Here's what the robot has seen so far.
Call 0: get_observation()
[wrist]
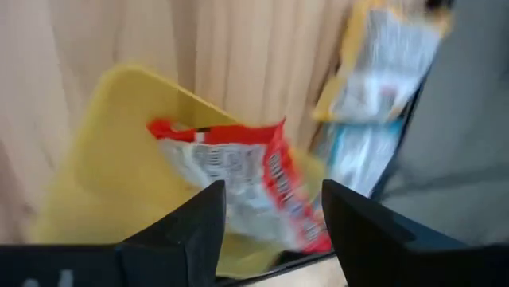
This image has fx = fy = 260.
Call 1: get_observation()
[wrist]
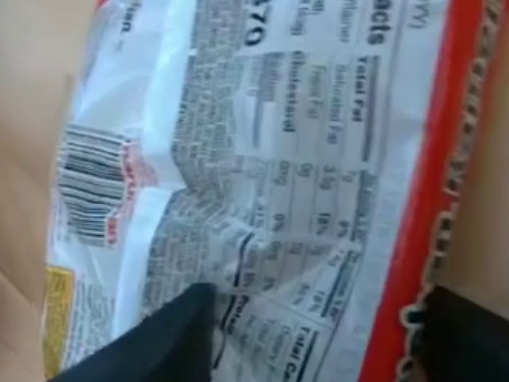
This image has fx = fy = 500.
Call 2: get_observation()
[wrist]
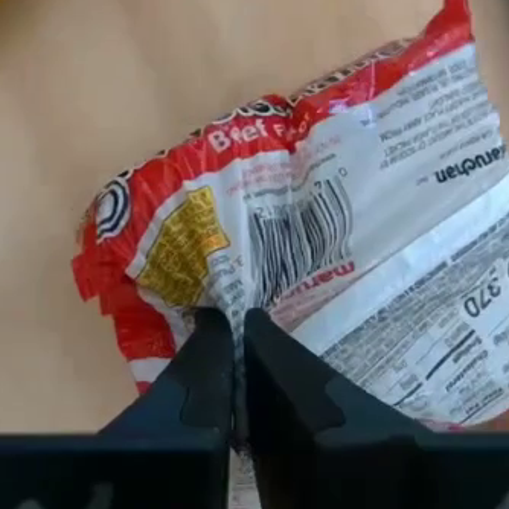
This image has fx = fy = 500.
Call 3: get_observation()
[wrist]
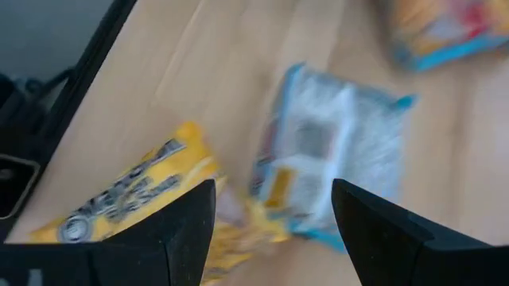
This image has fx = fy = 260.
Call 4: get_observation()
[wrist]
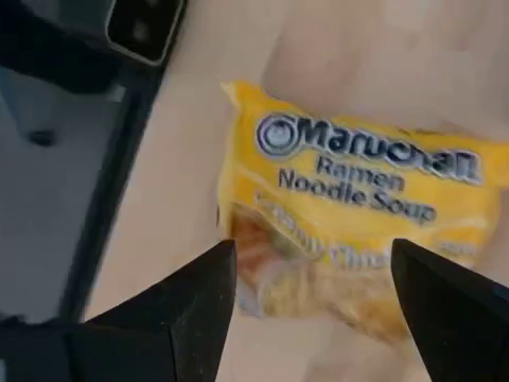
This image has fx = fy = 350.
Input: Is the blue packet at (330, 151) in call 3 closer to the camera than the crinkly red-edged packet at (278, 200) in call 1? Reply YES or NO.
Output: NO
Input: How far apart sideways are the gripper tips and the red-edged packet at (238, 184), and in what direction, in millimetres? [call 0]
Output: left: 20
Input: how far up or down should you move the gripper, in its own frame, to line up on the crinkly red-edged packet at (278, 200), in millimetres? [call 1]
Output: up: 26
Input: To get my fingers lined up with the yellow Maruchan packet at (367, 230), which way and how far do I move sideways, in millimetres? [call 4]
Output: right: 25
